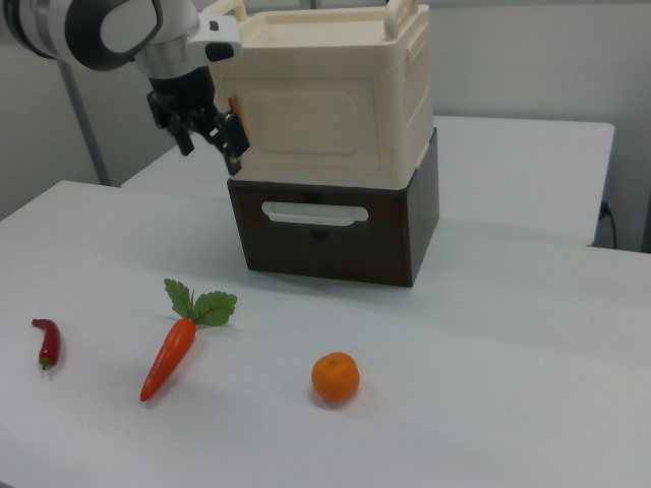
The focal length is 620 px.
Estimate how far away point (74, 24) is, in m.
0.597
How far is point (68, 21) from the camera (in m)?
0.594
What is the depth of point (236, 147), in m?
0.810
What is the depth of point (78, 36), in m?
0.602
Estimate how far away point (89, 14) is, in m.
0.596
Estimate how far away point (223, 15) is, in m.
0.763
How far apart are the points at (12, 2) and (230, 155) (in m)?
0.306
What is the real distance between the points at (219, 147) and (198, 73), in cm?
10.8
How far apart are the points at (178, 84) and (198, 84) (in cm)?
2.6
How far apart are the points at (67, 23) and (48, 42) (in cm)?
4.5
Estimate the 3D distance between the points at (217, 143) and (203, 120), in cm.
3.6
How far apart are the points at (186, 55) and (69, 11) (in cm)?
15.4
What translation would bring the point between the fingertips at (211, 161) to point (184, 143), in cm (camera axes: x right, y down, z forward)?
-3.9, -2.6, 0.4
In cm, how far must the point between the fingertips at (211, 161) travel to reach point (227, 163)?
5.6
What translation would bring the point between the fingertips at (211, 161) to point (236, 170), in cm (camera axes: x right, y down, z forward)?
4.2, 1.8, -3.6
